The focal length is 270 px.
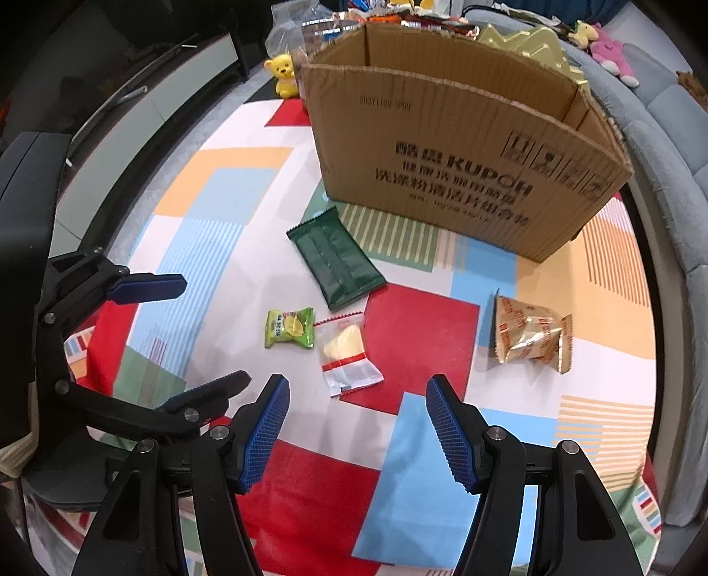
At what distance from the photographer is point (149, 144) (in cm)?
79.0

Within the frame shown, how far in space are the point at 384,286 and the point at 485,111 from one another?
0.160 meters

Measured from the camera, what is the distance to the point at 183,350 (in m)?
0.224

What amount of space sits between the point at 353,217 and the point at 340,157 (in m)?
0.069

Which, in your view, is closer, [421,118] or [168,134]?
[421,118]

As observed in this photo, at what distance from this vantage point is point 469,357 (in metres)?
0.210

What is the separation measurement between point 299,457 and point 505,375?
18.3cm

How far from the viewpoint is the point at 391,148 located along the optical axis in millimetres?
174

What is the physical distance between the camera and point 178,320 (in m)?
0.234

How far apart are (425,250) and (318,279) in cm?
10.1

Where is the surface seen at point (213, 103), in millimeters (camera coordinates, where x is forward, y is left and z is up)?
(1096, 838, 1168)

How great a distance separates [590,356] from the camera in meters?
0.200

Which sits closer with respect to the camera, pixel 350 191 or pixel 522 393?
pixel 522 393

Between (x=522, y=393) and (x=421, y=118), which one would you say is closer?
(x=421, y=118)

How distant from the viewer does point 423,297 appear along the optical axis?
0.229 meters

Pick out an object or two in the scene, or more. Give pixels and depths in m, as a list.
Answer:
- foil snack packet (531, 336): 0.178 m

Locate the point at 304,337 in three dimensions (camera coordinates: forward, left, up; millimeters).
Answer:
(213, 43, -26)

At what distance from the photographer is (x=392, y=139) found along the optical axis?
165 millimetres
